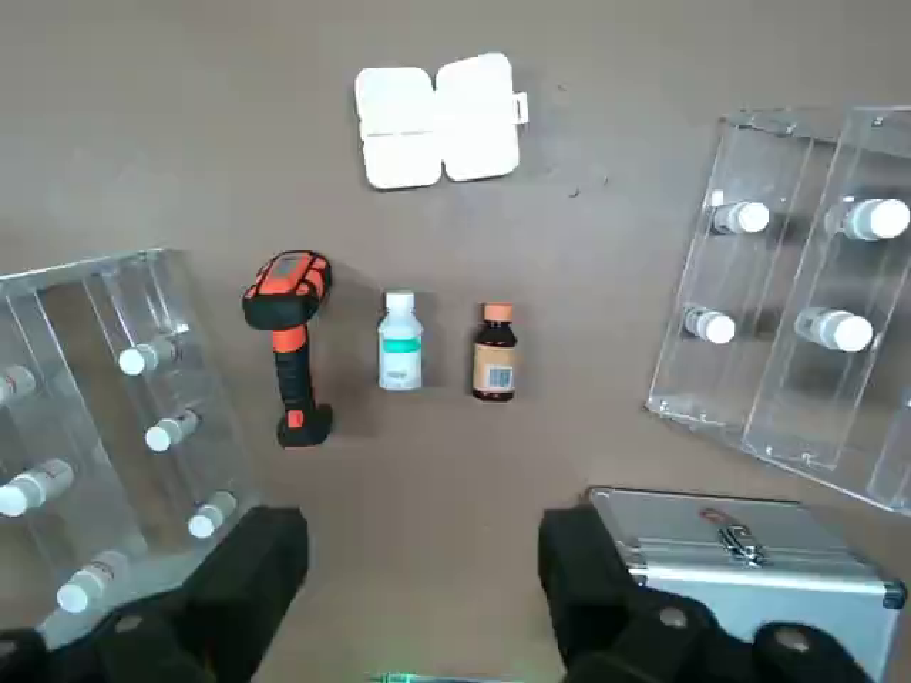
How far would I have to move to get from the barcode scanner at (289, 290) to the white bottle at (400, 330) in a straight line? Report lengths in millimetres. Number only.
114

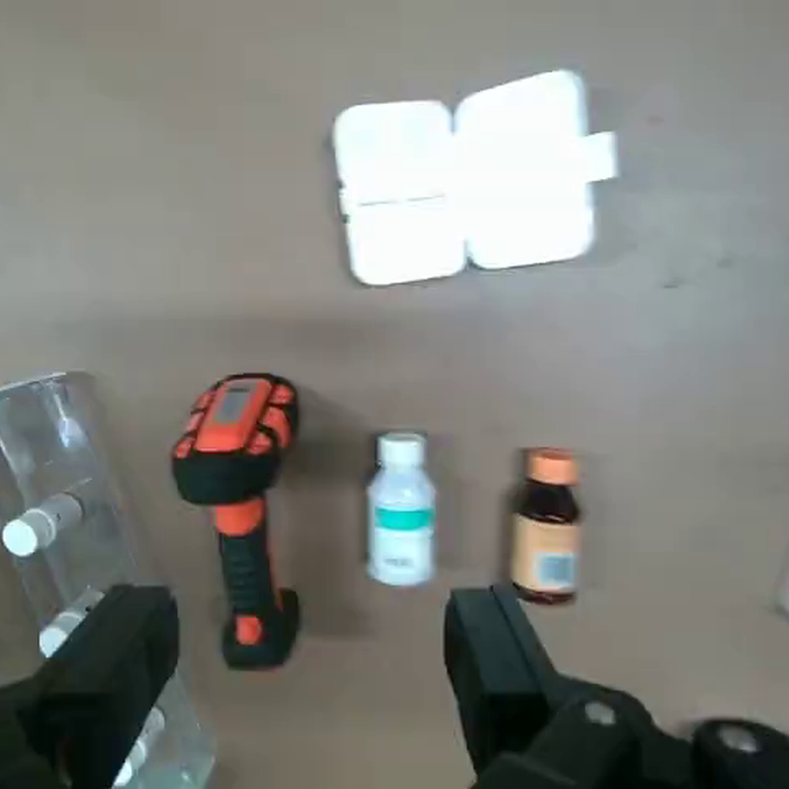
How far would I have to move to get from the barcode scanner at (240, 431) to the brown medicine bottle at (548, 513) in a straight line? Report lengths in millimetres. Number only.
206

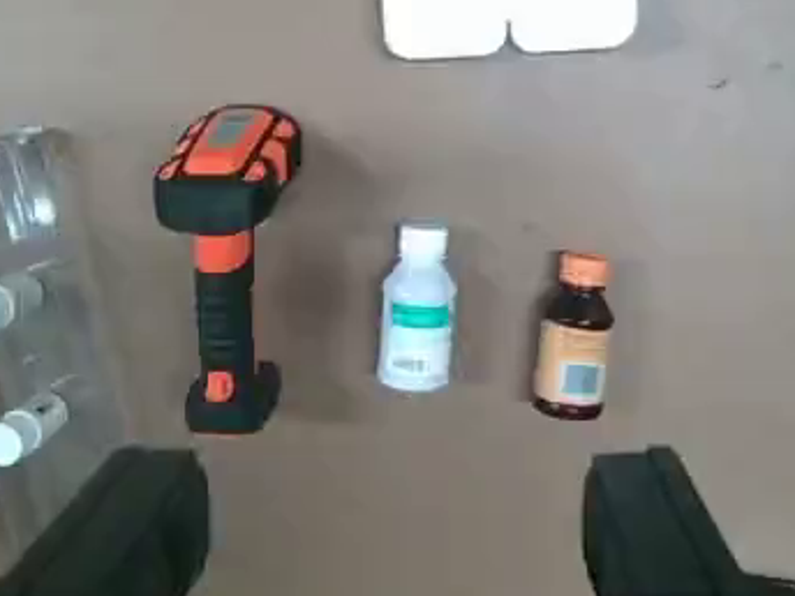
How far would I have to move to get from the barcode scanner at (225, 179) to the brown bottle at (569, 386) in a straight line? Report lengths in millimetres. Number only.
237

